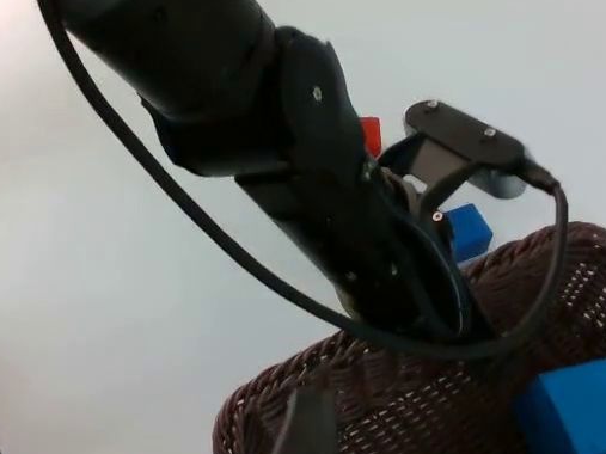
(1) The surface at <38, 293> to the blue block seen at <587, 413>, how far in m?
Solution: 0.375 m.
(2) How far does the blue block seen at <587, 413> lie from the point of view of this shot in m?
Solution: 0.418 m.
(3) distance from camera to the surface at <571, 124> in m?
Solution: 0.619 m.
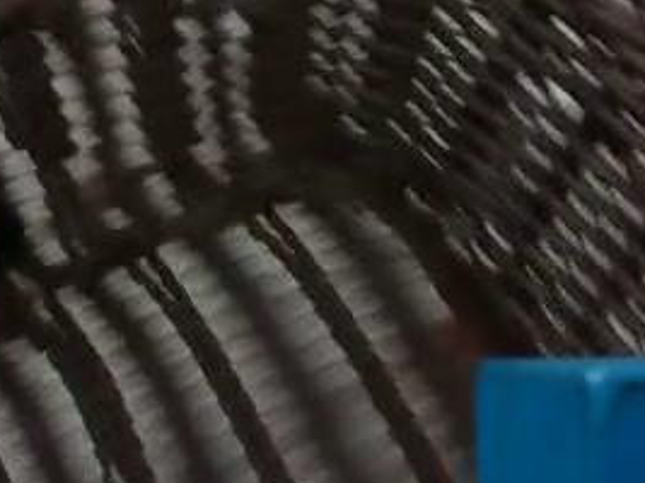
(4) The surface at <13, 443> to the surface at <390, 397>, how far in m?
Solution: 0.103 m.
(5) How far does the surface at <390, 397> lie from the point of view of this shot in m?
Solution: 0.398 m.
(6) distance from camera to the surface at <107, 293> in m?
Solution: 0.415 m.
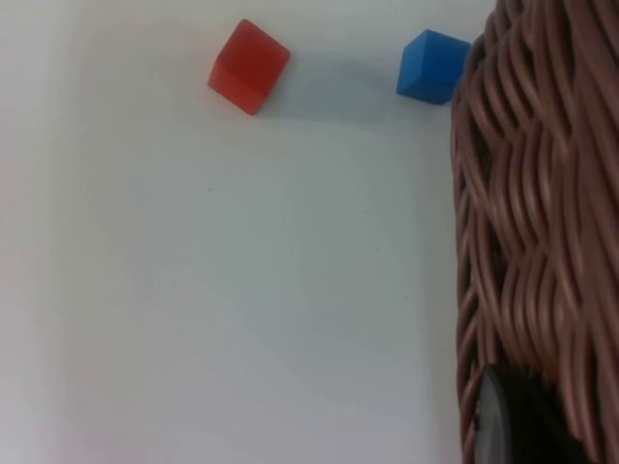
(7) The small red block seen at <249, 66> to the small blue cube seen at <432, 66>, how far in m?
Solution: 0.104 m.
(8) How far does the surface at <215, 280> lie from the point of view of this shot in m?
Solution: 0.300 m.
(9) distance from camera to the small red block seen at <249, 66> in m?
Solution: 0.291 m.
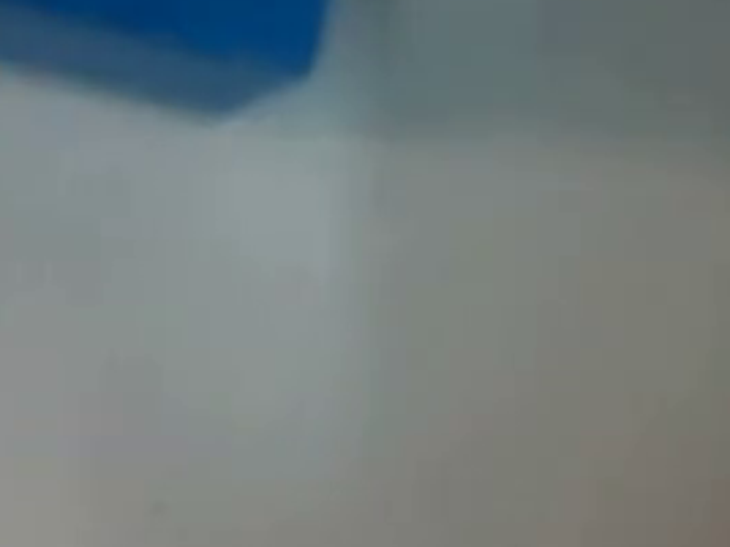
(10) The surface at <330, 47> to the surface at <25, 311>, how far in m?
Solution: 0.034 m.
(11) How far does the surface at <510, 529> lie from the point of view of this shot in m?
Solution: 0.143 m.
(12) distance from camera to the surface at <330, 47> in m?
Solution: 0.143 m.
